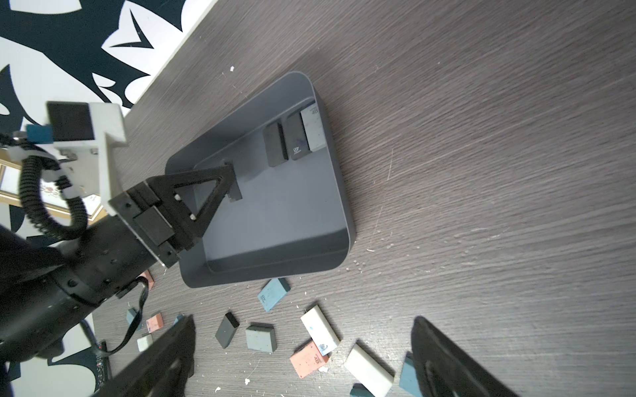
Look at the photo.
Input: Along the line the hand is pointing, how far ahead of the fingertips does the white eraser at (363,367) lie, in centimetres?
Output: ~7.0 cm.
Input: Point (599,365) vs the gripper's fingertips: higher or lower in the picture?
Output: Lower.
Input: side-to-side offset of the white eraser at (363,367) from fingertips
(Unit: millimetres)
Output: 56 mm right.
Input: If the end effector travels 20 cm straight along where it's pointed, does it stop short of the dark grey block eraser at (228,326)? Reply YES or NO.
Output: NO.
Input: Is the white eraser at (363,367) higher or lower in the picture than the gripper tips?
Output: Lower.
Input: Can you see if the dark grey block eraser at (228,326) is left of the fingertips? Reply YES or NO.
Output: YES.
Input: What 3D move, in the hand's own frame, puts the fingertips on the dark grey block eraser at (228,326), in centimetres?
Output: 11.9 cm left; 21.7 cm down; 15.6 cm forward.
